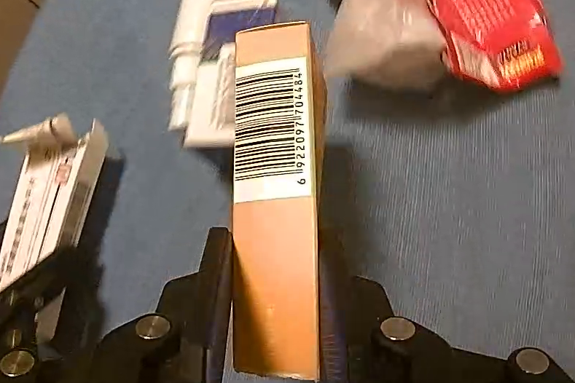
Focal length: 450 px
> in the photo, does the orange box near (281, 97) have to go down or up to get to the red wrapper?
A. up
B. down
A
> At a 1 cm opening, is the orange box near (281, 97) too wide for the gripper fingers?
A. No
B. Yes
B
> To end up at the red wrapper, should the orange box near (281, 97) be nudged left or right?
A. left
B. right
B
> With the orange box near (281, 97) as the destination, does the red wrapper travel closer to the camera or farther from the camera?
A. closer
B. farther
A
